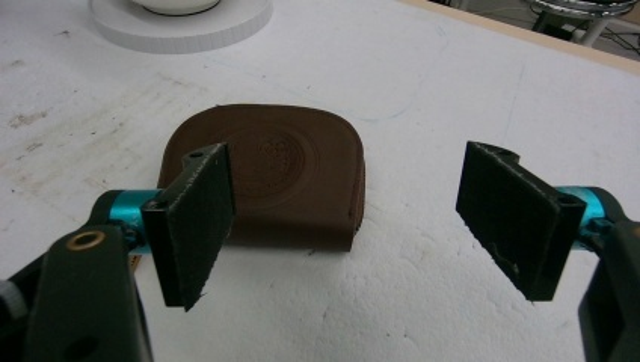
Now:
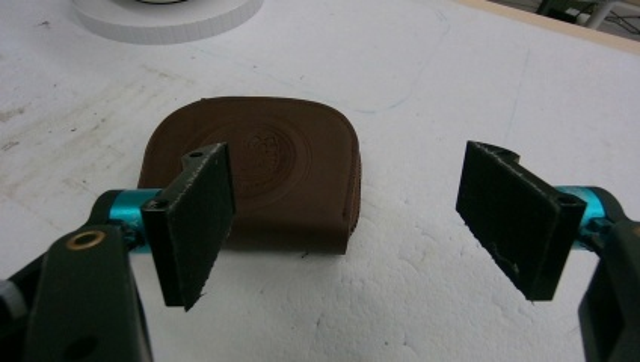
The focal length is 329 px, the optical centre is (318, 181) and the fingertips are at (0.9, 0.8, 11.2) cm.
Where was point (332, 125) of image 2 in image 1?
[338, 132]
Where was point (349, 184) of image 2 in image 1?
[354, 187]
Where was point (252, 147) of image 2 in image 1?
[264, 151]
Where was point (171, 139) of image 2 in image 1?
[186, 143]
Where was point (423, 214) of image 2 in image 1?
[423, 217]
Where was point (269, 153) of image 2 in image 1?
[280, 156]
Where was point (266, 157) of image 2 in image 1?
[277, 161]
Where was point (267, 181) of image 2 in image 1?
[278, 183]
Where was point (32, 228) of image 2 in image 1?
[56, 224]
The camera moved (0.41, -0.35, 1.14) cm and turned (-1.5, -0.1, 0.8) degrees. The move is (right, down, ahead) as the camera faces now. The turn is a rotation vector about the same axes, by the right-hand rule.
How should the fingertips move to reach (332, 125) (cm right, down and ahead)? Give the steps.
Match in image 1: (338, 132)
Lens distortion: small
With the camera's turn undone = (338, 132) rotated by (1.5, 0.1, -0.8) degrees = (338, 123)
Shift in x = 338 - 332 = 6 px, too small to triangulate
Depth by eye ≈ 17.4 cm
Right of the camera = (x - centre x) · depth / focal length = (332 - 318) · 17.4 / 329 = 0.7 cm
Down from the camera = (y - centre y) · depth / focal length = (125 - 181) · 17.4 / 329 = -3.0 cm
Offset = (right, down, depth) - fingertips = (0.7, -3.0, 17.4) - (0.9, 0.8, 11.2) = (-0.2, -3.8, 6.2) cm
Would closing now pinch that exact spot? no
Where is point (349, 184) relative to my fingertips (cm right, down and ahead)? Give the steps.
Match in image 1: (354, 187)
Lens distortion: small
With the camera's turn undone = (354, 187) rotated by (1.5, 0.1, -0.8) degrees = (355, 178)
Shift in x = 355 - 349 = 6 px, too small to triangulate
Depth by eye ≈ 15.4 cm
Right of the camera = (x - centre x) · depth / focal length = (349 - 318) · 15.4 / 329 = 1.5 cm
Down from the camera = (y - centre y) · depth / focal length = (184 - 181) · 15.4 / 329 = 0.1 cm
Offset = (right, down, depth) - fingertips = (1.5, 0.1, 15.4) - (0.9, 0.8, 11.2) = (0.6, -0.7, 4.2) cm
Would closing now pinch that exact spot? no
